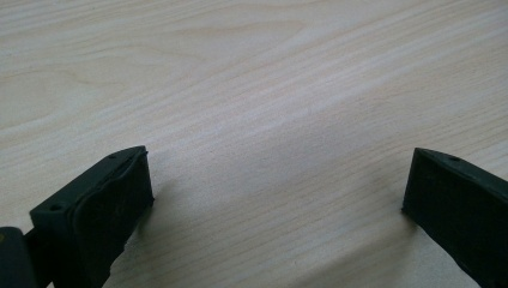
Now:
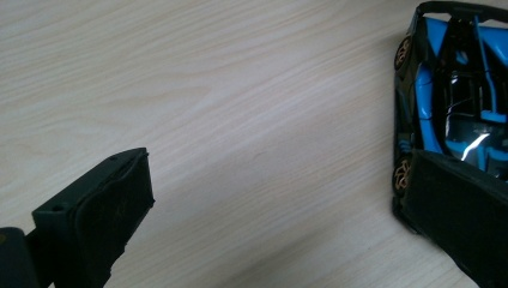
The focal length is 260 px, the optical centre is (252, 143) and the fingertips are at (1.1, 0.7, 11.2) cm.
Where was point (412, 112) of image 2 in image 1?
out of view
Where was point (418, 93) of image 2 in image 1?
out of view
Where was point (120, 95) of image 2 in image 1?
[190, 23]
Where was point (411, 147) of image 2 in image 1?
out of view
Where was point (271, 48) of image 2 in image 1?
out of view
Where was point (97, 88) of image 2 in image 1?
[161, 14]
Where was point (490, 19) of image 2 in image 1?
out of view
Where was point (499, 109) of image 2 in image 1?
out of view
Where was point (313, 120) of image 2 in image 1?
[448, 68]
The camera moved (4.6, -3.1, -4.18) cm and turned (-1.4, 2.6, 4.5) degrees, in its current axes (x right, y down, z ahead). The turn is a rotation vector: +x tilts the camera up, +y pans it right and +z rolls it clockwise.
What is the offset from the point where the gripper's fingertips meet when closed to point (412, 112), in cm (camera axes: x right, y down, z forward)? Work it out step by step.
Same point in image 1: out of view, so can't triangulate
Depth ~ 14.6 cm
Right of the camera = (x - centre x) * depth / focal length = (412 - 252) * 14.6 / 260 = 9.0 cm
Down from the camera = (y - centre y) * depth / focal length = (112 - 143) * 14.6 / 260 = -1.7 cm
From the fingertips = (right, down, depth) - fingertips = (9.0, -1.7, 14.6) - (1.1, 0.7, 11.2) = (7.9, -2.4, 3.4) cm
Would the fingertips close on that exact spot? no
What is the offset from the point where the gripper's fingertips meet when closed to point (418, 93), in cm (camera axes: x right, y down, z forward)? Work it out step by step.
Same point in image 1: out of view, so can't triangulate
Depth ~ 14.7 cm
Right of the camera = (x - centre x) * depth / focal length = (418 - 252) * 14.7 / 260 = 9.4 cm
Down from the camera = (y - centre y) * depth / focal length = (93 - 143) * 14.7 / 260 = -2.8 cm
From the fingertips = (right, down, depth) - fingertips = (9.4, -2.8, 14.7) - (1.1, 0.7, 11.2) = (8.3, -3.5, 3.5) cm
Would the fingertips close on that exact spot? no
